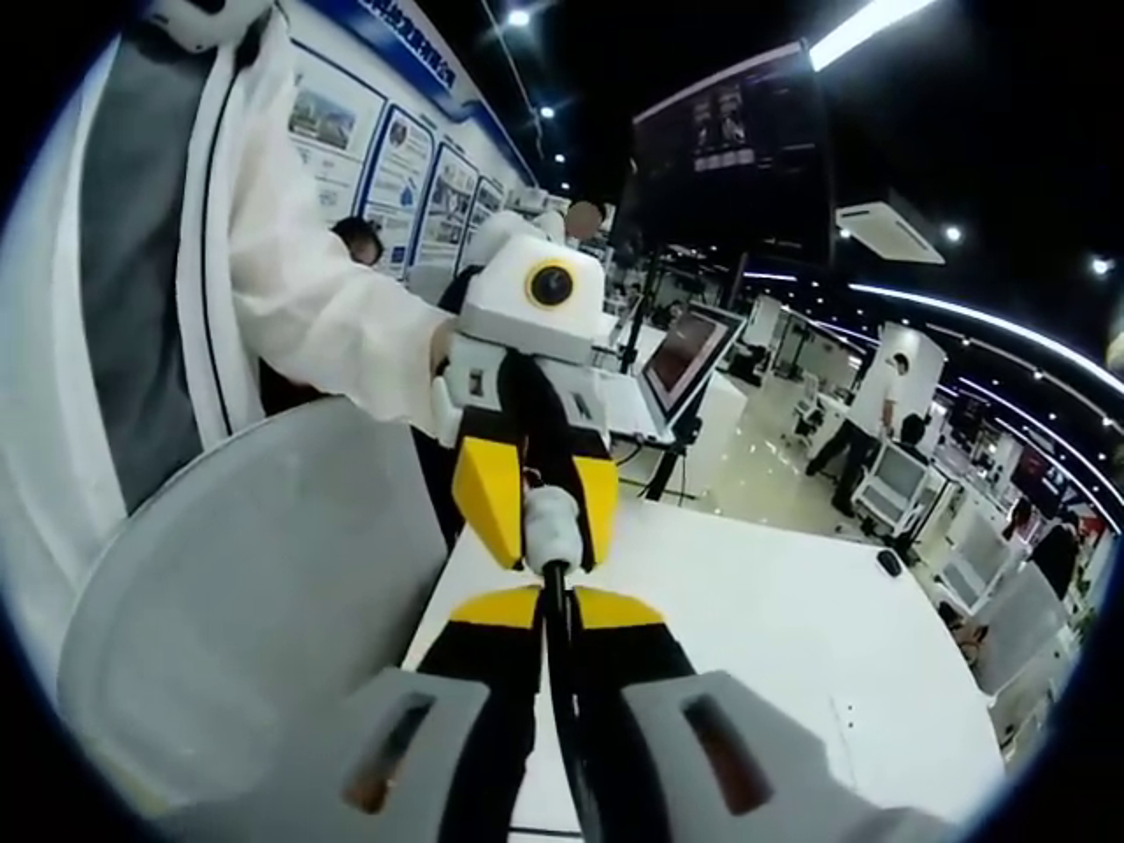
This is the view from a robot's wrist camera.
Operator: Is the gland small enough across to fit a 8.7mm opening?
Robot: no
